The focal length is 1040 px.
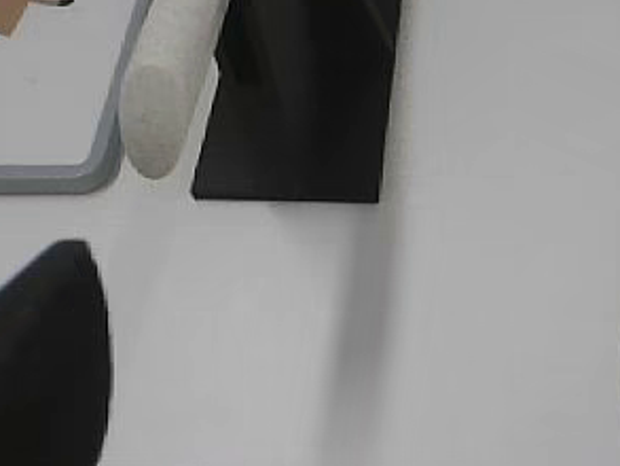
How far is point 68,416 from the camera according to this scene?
0.364 feet

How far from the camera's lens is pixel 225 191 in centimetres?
42.6

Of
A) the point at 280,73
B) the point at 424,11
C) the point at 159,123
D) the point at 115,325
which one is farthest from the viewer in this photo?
the point at 424,11

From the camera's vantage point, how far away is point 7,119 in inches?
18.22

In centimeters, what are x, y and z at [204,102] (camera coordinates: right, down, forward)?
(-4.7, -5.8, 46.0)

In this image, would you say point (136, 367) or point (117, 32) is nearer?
point (136, 367)

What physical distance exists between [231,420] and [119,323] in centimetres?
6.1

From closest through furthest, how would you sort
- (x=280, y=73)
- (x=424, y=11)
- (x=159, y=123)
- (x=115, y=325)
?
(x=159, y=123) < (x=280, y=73) < (x=115, y=325) < (x=424, y=11)

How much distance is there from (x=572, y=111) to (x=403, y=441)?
0.15 meters

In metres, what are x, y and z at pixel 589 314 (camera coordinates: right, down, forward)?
(0.101, 0.029, 0.377)

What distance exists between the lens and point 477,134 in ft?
1.40

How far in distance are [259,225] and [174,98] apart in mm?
153

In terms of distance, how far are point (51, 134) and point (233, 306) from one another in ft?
0.39

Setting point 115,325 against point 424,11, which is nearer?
point 115,325

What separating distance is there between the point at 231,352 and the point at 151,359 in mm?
30

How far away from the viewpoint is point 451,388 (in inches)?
14.61

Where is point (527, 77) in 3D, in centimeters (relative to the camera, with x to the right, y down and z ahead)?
(9.4, -6.6, 43.7)

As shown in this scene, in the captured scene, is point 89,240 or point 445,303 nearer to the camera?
point 445,303

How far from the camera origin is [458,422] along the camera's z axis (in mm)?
364

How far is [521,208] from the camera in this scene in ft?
1.33

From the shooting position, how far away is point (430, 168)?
421mm

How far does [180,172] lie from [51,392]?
33.8 cm

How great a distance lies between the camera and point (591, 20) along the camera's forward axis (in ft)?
1.47
